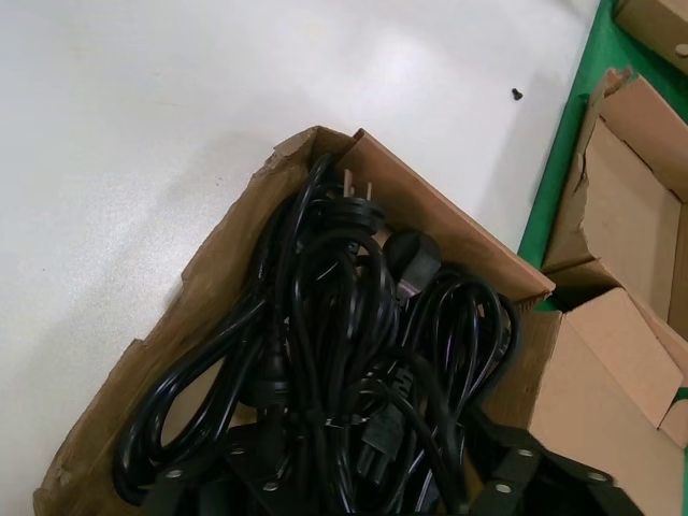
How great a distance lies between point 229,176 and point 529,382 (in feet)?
0.79

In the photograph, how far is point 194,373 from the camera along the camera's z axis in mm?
215

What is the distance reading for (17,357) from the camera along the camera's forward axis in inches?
7.85

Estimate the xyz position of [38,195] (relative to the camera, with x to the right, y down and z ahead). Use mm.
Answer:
(-164, -35, 221)

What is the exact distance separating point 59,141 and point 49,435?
155 mm

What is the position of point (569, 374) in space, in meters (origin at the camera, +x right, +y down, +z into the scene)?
(0.159, 0.081, 0.298)

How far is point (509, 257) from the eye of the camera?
0.28 m

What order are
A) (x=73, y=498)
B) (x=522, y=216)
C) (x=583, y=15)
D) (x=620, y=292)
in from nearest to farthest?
(x=73, y=498), (x=620, y=292), (x=522, y=216), (x=583, y=15)

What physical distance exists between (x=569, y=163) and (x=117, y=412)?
16.53 inches

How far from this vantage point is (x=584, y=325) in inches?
12.07

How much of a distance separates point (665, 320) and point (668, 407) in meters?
0.10

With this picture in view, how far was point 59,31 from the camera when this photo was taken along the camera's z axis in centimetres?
25.0

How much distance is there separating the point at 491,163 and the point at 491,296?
6.26 inches

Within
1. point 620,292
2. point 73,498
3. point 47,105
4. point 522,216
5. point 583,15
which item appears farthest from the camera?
point 583,15

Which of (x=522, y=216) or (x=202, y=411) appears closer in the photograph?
(x=202, y=411)

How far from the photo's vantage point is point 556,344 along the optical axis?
28.9 centimetres

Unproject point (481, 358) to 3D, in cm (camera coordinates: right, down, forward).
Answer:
(8.4, 6.1, 26.2)

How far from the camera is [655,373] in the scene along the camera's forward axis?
13.64 inches

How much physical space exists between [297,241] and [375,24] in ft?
0.78

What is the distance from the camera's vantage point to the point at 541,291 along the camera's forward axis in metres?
0.30

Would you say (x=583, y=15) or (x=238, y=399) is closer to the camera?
(x=238, y=399)

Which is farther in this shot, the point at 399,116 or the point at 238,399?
the point at 399,116

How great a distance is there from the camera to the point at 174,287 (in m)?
0.24
